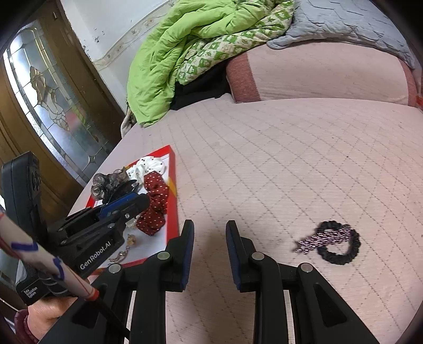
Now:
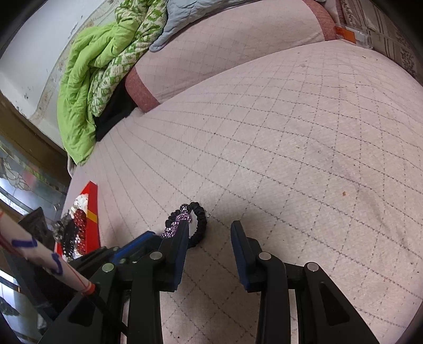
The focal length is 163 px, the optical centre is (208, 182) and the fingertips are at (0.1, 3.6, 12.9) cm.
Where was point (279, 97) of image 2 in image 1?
[390, 148]
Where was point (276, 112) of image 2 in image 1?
[390, 160]
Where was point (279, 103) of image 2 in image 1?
[390, 153]
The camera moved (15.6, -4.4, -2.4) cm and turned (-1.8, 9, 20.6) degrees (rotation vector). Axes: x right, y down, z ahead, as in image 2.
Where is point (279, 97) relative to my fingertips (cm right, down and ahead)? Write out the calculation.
In image 1: (390, 148)
Lens distortion: too large to triangulate
Depth ≈ 21.8 cm
Right of the camera ≈ 11.3 cm
Down from the camera ≈ -13.8 cm
Offset = (right, down, depth) − fingertips = (11.3, -13.8, 21.8) − (0.1, 3.6, 12.9) = (11.2, -17.4, 8.9) cm
Between the fingers? no
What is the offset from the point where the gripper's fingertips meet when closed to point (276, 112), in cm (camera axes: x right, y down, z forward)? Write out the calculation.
In image 1: (390, 160)
Lens distortion: too large to triangulate
Depth ≈ 20.7 cm
Right of the camera ≈ 9.9 cm
Down from the camera ≈ -10.3 cm
Offset = (right, down, depth) − fingertips = (9.9, -10.3, 20.7) − (0.1, 3.6, 12.9) = (9.8, -13.9, 7.8) cm
Between the fingers? no
